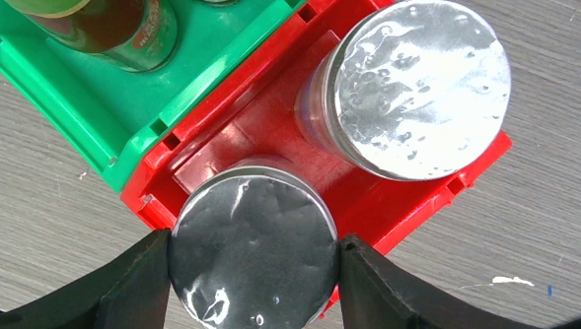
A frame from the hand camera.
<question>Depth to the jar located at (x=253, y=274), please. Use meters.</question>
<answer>About 0.131 m.</answer>
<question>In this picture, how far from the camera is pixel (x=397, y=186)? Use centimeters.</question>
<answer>About 25.6 cm.</answer>
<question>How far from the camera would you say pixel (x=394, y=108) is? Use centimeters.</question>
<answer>About 13.7 cm.</answer>
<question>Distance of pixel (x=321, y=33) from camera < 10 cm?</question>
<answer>No.</answer>
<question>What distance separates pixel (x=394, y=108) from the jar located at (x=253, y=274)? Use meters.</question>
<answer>About 0.068 m.</answer>
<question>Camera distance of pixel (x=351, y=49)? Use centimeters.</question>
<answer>About 13.6 cm.</answer>
